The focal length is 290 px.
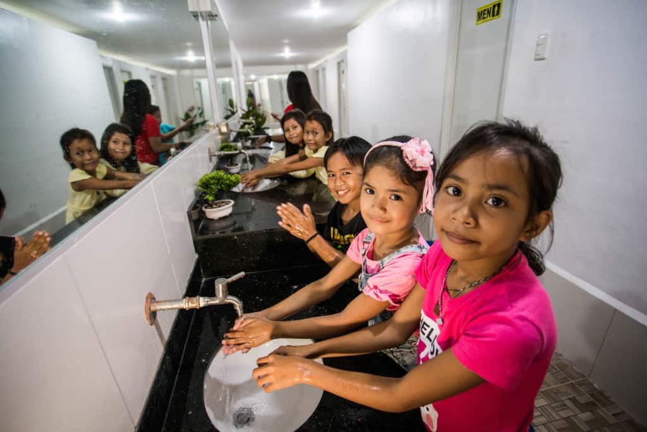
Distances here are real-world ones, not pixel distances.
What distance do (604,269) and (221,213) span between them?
1749mm

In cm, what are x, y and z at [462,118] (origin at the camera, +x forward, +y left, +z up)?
(239, -113, 79)

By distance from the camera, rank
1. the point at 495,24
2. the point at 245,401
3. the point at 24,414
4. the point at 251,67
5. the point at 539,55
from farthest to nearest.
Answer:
the point at 251,67 → the point at 495,24 → the point at 539,55 → the point at 245,401 → the point at 24,414

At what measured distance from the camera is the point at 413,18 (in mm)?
2975

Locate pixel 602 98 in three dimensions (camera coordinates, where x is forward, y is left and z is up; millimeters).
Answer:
(1226, -1161, 486)

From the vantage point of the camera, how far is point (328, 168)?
1.21m

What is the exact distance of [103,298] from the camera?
21.4 inches

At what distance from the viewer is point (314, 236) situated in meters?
1.20

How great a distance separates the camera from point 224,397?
0.81 m

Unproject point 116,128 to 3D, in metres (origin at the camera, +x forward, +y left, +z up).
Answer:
(0.68, 0.48, 0.20)

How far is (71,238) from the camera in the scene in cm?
48

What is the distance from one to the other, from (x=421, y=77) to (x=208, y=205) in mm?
2532

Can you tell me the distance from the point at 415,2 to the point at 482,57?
1.32 meters

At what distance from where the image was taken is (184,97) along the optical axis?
5.06 feet

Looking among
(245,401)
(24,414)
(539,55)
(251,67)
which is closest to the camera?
(24,414)

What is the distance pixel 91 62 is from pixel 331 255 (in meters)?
0.91

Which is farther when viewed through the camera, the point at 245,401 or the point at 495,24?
the point at 495,24

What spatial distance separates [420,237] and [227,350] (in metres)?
0.62

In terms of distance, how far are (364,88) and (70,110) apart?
4779 millimetres

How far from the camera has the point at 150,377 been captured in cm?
68

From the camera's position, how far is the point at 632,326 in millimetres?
1200

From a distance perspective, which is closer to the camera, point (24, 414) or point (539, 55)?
point (24, 414)

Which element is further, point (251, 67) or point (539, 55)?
point (251, 67)
